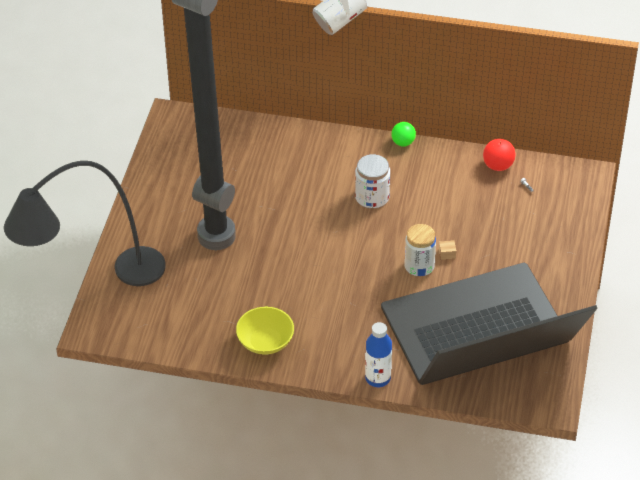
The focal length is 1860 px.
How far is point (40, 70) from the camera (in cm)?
544.8
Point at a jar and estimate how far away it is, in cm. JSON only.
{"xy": [372, 181], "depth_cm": 415.6}
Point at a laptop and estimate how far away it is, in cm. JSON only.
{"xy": [477, 318], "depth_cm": 398.4}
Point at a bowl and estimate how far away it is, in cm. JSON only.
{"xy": [265, 330], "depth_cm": 397.6}
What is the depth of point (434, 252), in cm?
404.7
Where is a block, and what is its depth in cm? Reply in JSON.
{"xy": [447, 250], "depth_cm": 410.0}
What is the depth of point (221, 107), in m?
4.450
